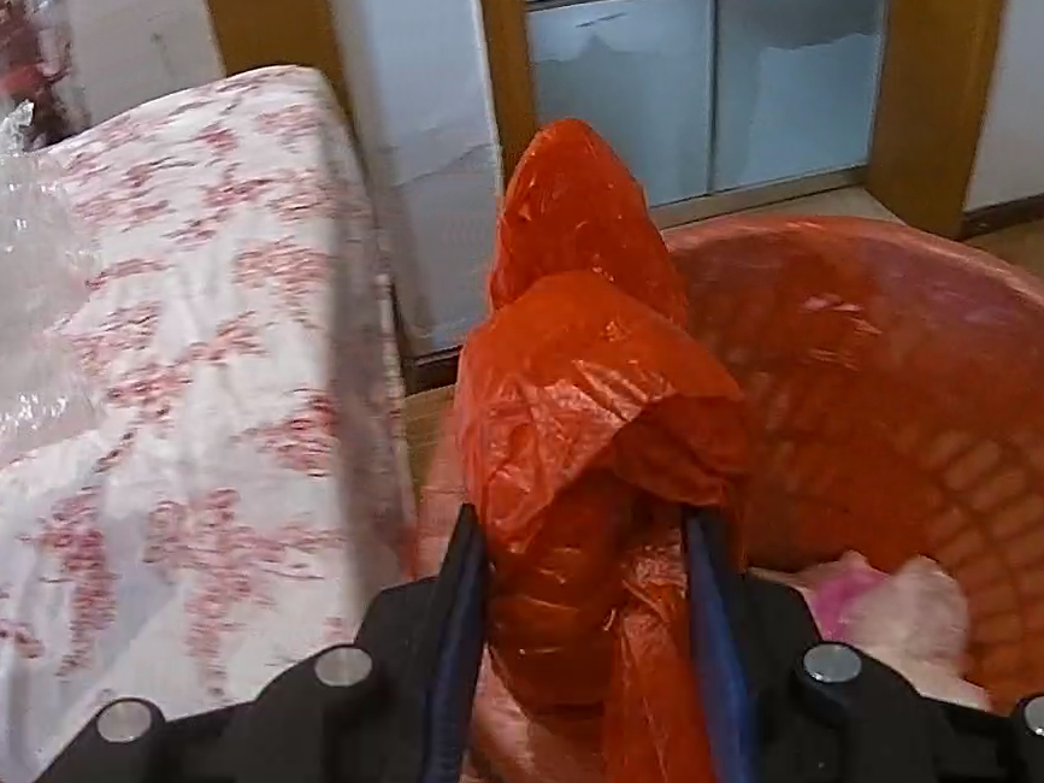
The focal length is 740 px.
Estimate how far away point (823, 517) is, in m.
0.414
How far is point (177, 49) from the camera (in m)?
0.825
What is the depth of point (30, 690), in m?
0.158
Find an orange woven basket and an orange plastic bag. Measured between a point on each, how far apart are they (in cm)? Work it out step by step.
Orange woven basket: pixel (937, 411), depth ≈ 34.2 cm
Orange plastic bag: pixel (595, 422), depth ≈ 10.4 cm
Offset in the image plane ≈ 17.6 cm
Depth offset = 34.2 - 10.4 = 23.8 cm
Straight-line distance = √(offset in the image plane² + depth offset²) = √(17.6² + 23.8²) = 29.6 cm
